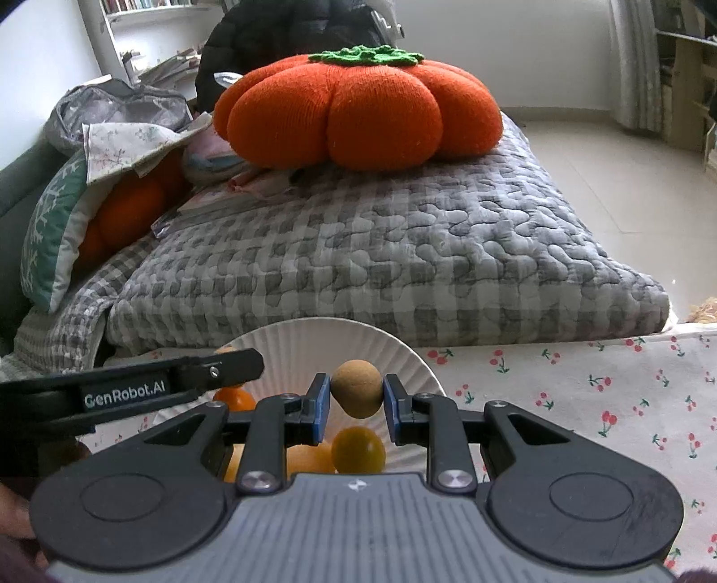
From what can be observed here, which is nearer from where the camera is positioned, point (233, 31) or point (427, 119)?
point (427, 119)

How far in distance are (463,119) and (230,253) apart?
268mm

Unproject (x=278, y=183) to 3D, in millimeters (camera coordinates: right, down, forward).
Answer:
(-97, -152, 391)

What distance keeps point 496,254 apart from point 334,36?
0.799 metres

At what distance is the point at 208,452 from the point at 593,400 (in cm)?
21.9

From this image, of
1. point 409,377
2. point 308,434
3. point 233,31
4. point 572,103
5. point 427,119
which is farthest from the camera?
point 572,103

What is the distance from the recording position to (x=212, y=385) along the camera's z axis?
0.427 ft

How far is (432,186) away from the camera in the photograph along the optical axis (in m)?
0.289

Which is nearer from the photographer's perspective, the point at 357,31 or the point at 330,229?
the point at 330,229

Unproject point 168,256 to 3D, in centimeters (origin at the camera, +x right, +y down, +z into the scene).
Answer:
(-22.6, -5.8, 35.3)

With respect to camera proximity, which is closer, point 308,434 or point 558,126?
point 308,434

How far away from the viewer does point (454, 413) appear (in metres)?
0.087

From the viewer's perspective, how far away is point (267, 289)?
27.5 cm

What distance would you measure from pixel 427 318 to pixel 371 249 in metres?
0.068

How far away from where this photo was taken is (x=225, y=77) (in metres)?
0.444

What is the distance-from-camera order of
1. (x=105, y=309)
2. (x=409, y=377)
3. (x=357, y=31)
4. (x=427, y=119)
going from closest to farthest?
(x=409, y=377) < (x=427, y=119) < (x=105, y=309) < (x=357, y=31)

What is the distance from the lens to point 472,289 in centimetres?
22.2

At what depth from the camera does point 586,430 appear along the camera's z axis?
0.531 feet

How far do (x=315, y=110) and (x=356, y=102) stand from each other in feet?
0.129

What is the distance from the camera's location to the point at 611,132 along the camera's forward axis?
1317 mm

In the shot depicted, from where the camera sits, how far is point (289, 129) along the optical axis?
0.283 m

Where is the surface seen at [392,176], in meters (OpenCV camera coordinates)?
(0.038, -0.131, 0.324)

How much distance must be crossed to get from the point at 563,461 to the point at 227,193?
48.0 cm
